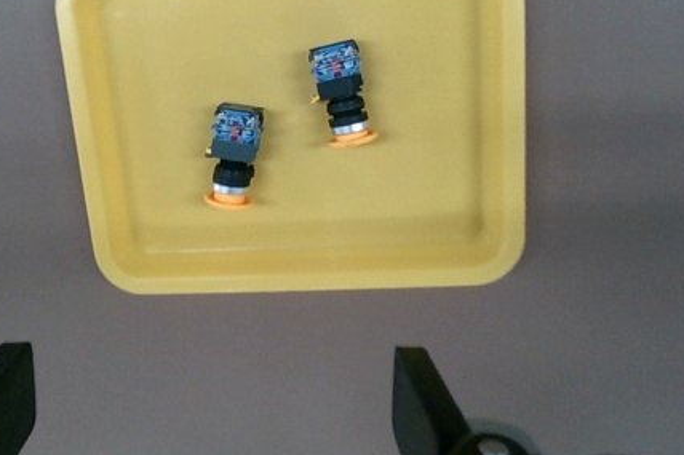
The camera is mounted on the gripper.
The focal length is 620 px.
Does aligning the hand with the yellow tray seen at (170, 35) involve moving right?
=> no
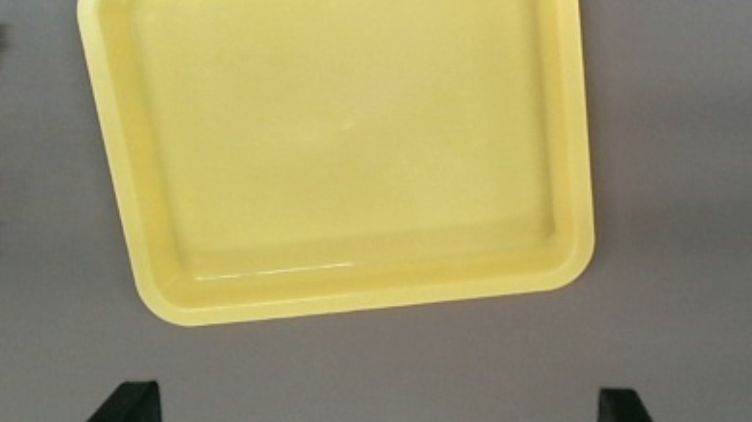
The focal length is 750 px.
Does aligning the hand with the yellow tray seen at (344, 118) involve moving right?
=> no
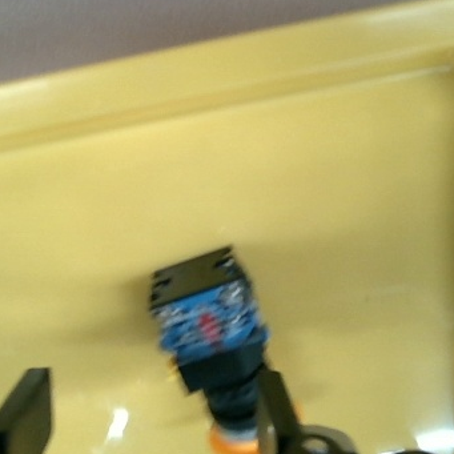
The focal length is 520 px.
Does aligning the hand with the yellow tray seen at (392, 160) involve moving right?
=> yes
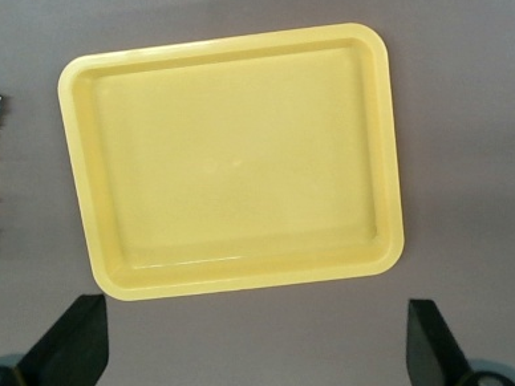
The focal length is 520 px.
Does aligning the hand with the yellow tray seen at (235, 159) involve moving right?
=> no
